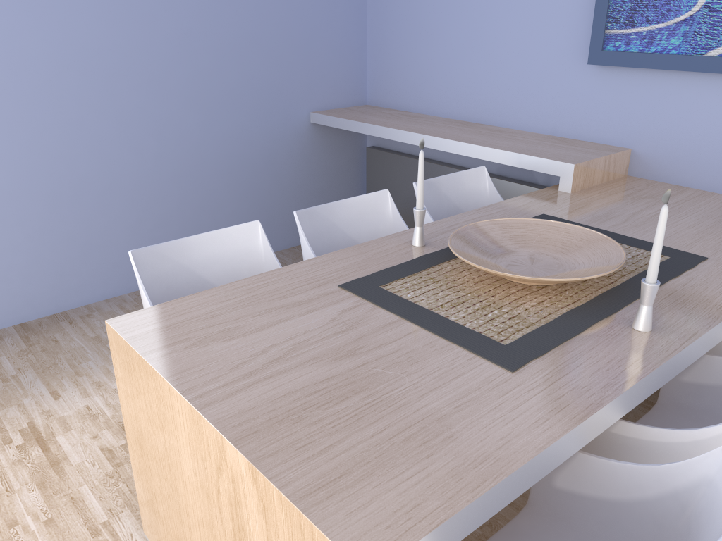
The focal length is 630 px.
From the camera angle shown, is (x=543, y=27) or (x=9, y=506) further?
(x=543, y=27)

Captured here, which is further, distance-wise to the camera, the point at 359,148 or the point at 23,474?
the point at 359,148

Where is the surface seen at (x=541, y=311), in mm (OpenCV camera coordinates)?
(458, 105, 1590)

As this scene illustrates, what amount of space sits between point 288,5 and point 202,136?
89cm

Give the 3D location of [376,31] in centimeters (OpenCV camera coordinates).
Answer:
(9, -148, 387)

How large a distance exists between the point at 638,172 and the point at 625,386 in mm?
1830

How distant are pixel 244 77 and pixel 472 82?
126 cm

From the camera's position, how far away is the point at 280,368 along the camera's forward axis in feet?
4.43

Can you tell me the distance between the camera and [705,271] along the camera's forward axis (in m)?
1.83

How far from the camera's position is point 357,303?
1644 millimetres

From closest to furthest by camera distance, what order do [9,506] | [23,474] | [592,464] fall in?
1. [592,464]
2. [9,506]
3. [23,474]

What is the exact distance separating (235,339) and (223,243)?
2.07ft

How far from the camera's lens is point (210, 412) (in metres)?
1.20

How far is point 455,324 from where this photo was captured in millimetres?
1526

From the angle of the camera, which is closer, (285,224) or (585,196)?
(585,196)

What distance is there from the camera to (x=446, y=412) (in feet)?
3.94

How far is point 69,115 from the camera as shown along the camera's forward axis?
116 inches

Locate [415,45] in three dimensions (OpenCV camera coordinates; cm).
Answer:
(32, -131, 365)

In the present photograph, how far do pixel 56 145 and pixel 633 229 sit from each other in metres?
2.55

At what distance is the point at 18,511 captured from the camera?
193cm

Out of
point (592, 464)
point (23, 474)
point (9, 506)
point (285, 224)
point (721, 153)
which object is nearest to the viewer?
point (592, 464)

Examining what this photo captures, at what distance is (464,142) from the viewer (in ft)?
9.71

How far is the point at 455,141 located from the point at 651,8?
3.16 feet
